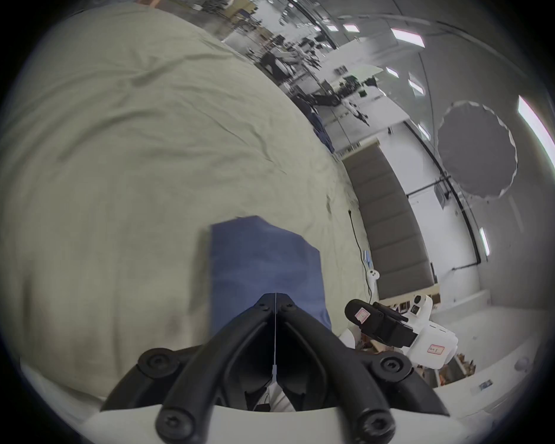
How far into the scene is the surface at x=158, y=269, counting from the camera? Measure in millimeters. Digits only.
123
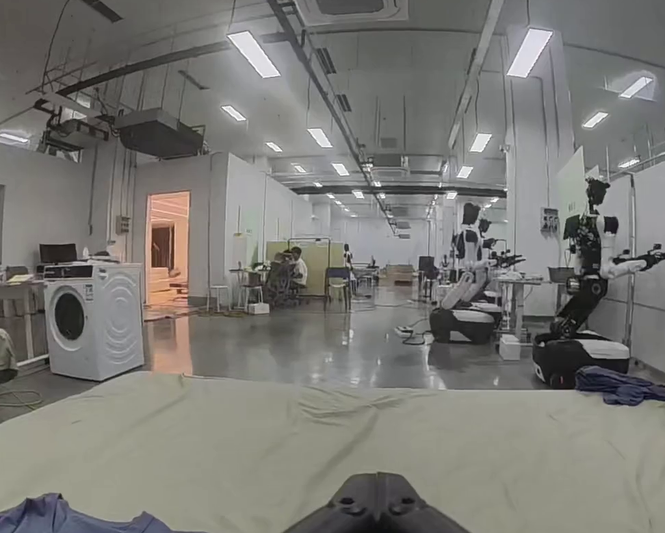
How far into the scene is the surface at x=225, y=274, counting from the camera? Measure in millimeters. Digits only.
7146
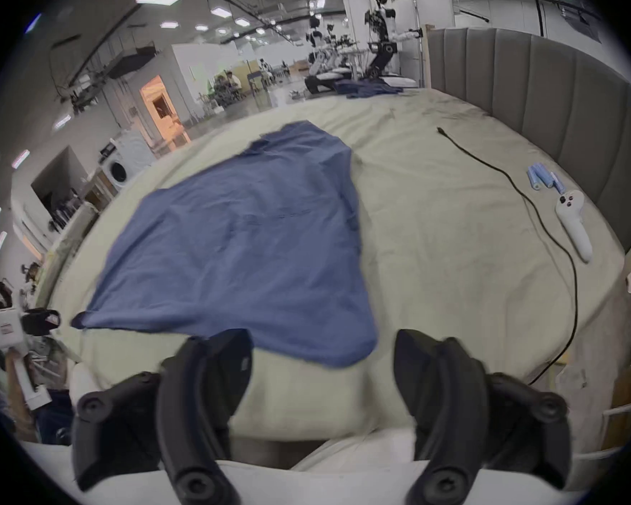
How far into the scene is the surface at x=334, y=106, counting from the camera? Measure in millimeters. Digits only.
664
